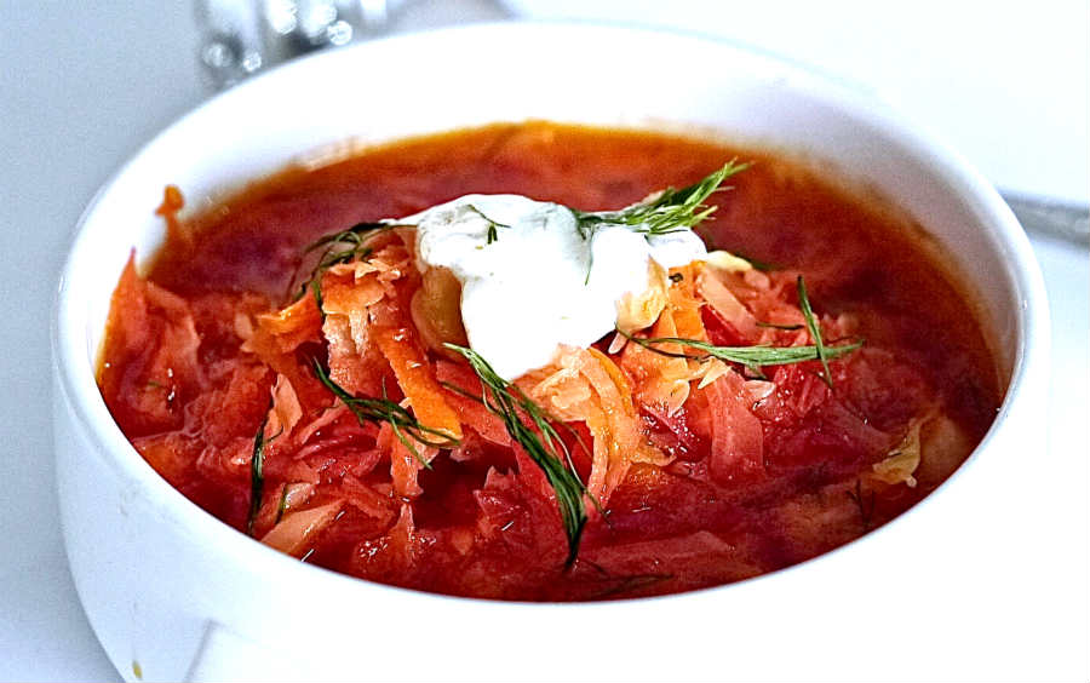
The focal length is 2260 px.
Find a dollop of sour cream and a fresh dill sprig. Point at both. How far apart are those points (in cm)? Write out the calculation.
Dollop of sour cream: at (539, 273), depth: about 31.4 cm
Fresh dill sprig: at (745, 351), depth: about 32.3 cm
Difference in the image plane: about 3.1 cm
Depth difference = 32.3 - 31.4 = 0.9 cm
Distance = sqrt(difference in the image plane^2 + depth difference^2) = sqrt(3.1^2 + 0.9^2) = 3.2 cm
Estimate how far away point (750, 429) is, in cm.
32.3
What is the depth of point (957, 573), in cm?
29.6
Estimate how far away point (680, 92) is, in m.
0.395
